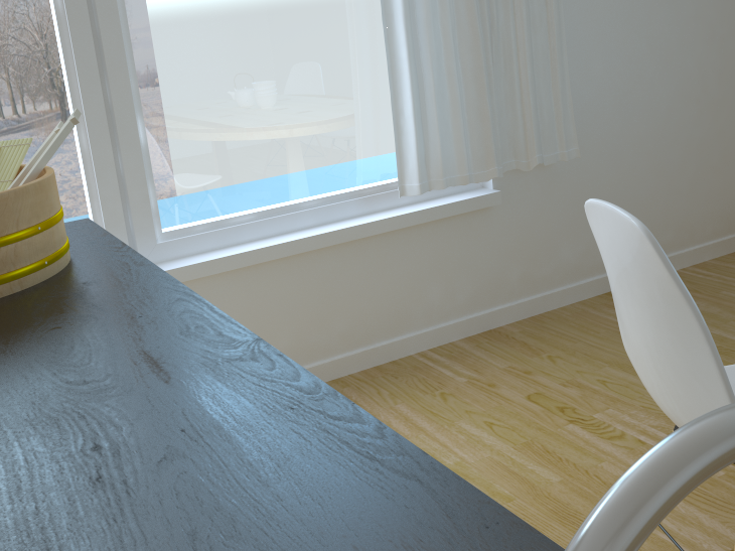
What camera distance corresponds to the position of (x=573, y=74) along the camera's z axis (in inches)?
136

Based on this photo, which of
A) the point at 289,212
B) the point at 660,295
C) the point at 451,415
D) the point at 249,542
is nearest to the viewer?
the point at 249,542

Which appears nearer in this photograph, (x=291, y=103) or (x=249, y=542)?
(x=249, y=542)

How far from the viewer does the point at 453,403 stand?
9.56ft

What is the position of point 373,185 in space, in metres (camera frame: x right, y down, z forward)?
(0.02, -0.32, 3.21)

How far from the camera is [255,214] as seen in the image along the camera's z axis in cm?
300

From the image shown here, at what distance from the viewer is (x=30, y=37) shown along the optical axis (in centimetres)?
254

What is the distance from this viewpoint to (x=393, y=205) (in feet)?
10.6

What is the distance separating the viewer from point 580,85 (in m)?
3.48

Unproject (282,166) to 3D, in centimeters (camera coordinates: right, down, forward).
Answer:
(-29, -37, 303)

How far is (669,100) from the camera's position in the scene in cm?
373

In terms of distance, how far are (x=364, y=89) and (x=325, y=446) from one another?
2.55m

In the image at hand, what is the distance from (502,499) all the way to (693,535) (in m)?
0.46

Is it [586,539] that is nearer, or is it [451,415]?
[586,539]

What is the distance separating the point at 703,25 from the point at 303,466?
3.60m

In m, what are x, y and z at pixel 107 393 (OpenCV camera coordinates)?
(-0.24, 0.11, 0.84)

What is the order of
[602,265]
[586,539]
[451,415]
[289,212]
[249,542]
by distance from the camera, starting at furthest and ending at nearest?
[602,265] > [289,212] > [451,415] > [249,542] > [586,539]

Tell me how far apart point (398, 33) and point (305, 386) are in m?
2.35

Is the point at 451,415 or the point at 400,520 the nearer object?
the point at 400,520

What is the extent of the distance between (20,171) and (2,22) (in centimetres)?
132

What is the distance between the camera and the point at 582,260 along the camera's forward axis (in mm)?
3672

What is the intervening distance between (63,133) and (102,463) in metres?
0.84

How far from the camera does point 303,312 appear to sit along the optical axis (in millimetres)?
3079
